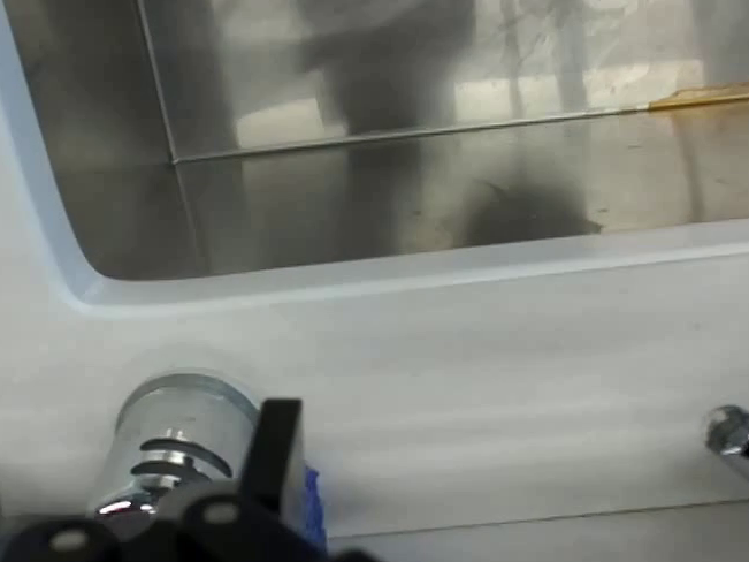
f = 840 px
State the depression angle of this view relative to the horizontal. About 67 degrees.
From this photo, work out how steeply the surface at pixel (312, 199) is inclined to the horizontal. About 90 degrees.
